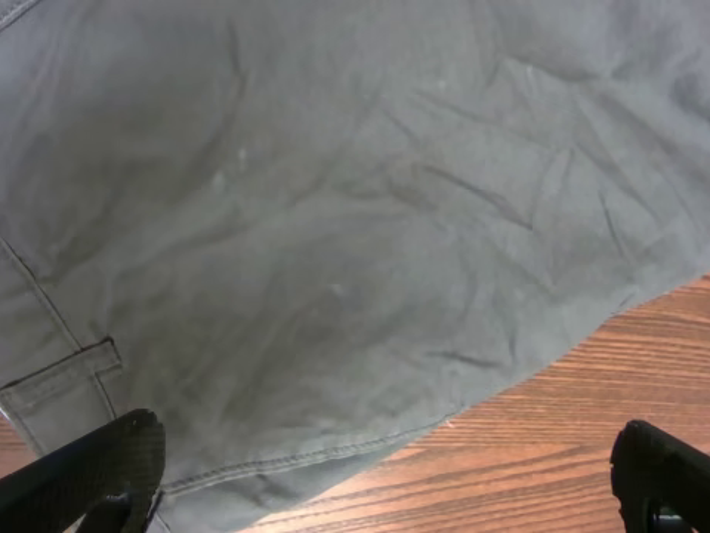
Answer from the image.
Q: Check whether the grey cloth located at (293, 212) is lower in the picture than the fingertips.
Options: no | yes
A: no
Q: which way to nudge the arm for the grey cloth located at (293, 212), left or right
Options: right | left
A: left
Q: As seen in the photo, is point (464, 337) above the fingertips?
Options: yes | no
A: yes
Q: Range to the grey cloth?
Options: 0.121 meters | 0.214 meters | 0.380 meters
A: 0.214 meters
